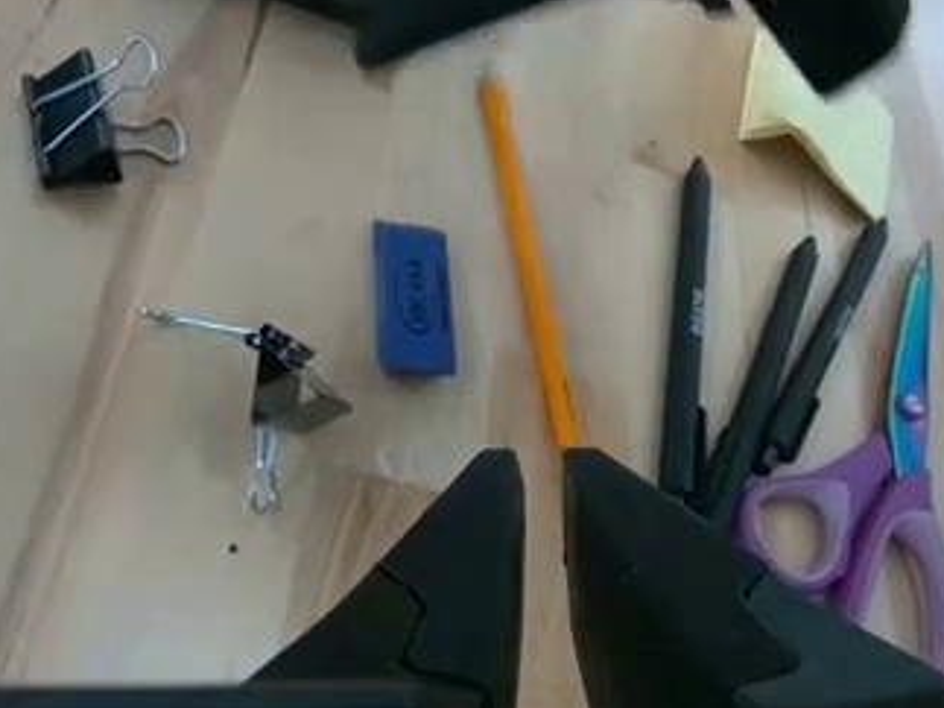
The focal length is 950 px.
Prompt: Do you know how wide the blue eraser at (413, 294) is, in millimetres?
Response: Approximately 22 millimetres.

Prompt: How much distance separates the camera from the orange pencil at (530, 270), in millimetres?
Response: Approximately 286 millimetres.

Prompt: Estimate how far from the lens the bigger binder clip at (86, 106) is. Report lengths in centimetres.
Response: Approximately 24.2 centimetres.

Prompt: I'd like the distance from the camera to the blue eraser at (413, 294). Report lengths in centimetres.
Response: Approximately 26.0 centimetres.

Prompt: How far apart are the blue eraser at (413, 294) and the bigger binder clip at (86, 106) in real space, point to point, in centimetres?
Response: Approximately 9.7 centimetres.

